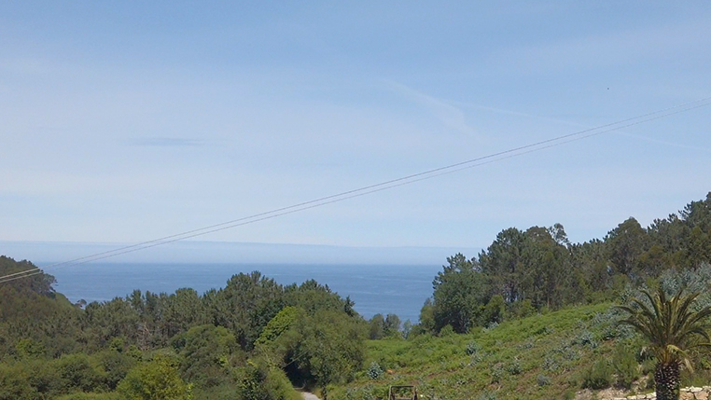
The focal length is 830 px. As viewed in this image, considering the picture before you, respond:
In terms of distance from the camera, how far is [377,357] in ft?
251

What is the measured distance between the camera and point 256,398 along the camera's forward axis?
6453cm

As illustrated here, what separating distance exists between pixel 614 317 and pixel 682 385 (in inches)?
613

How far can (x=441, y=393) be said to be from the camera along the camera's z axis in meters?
43.9

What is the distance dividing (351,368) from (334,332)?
13.4 feet

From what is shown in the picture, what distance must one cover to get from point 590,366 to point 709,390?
8918 millimetres

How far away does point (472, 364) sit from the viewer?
172 feet

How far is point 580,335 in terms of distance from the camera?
1949 inches

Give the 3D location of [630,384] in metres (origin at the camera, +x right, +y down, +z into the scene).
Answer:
(12.54, 8.42, 36.46)

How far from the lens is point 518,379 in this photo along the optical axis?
4465 cm

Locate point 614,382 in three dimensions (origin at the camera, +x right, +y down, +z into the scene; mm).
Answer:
(11989, 8462, 37083)

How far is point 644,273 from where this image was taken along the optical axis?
7635 centimetres

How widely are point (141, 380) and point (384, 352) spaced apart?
35397 millimetres

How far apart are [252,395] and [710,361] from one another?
1522 inches

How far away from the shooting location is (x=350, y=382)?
6923 centimetres

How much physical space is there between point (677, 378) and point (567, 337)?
2373cm

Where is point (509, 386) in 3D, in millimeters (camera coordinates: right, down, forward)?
(8226, 9949, 43172)

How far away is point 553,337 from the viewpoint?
54703 millimetres
